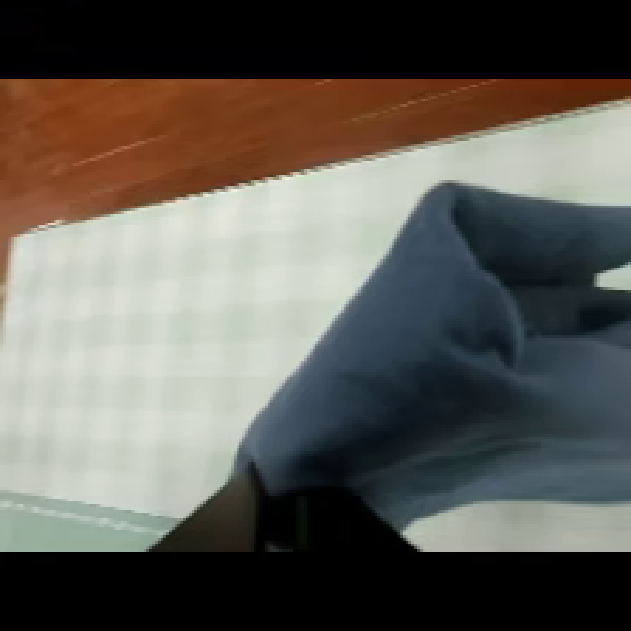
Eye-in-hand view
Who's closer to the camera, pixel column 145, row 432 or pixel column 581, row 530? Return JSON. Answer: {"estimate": "pixel column 581, row 530"}
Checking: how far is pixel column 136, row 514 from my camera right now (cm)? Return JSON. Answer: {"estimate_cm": 75.3}
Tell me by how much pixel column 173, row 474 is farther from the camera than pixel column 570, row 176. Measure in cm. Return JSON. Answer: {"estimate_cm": 21.4}
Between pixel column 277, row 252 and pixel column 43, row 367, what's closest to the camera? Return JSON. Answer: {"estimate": "pixel column 277, row 252"}
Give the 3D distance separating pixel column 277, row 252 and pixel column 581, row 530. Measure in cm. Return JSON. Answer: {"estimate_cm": 38.1}
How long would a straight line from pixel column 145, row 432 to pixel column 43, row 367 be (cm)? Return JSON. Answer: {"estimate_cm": 22.9}
